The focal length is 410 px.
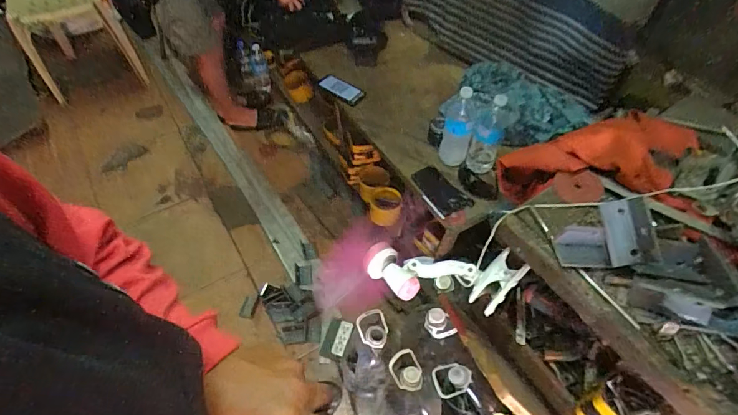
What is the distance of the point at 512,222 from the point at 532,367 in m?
0.390

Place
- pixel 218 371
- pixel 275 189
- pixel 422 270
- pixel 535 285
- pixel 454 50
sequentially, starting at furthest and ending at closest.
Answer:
pixel 275 189, pixel 454 50, pixel 535 285, pixel 422 270, pixel 218 371

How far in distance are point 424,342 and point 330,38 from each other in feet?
3.405

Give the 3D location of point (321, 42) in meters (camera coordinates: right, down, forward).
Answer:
(-0.166, -0.582, 1.452)

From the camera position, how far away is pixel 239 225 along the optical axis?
1552 mm

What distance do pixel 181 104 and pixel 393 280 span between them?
1.420 meters

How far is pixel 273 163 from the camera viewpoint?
1661 mm

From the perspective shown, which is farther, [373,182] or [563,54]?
[373,182]

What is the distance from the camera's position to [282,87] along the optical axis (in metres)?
1.732

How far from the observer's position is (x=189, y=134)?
1709 mm

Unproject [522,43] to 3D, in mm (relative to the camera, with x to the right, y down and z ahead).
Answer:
(463, -493, 1244)

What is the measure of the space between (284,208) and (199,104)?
25.11 inches

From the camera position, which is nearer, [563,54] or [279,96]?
[563,54]

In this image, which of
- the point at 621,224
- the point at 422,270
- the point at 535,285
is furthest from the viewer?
the point at 535,285

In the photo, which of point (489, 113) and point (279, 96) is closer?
point (489, 113)

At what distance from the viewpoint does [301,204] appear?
159.6 centimetres

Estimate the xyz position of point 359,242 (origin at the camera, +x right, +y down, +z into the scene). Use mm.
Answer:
(-32, 123, 1443)

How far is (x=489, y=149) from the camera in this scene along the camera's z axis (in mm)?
1155

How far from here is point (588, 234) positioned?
66.1cm

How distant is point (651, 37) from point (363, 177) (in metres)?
0.926

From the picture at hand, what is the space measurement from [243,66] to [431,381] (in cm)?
145.9

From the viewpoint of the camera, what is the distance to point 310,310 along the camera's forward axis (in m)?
1.340

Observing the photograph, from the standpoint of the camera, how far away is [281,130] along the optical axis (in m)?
1.674
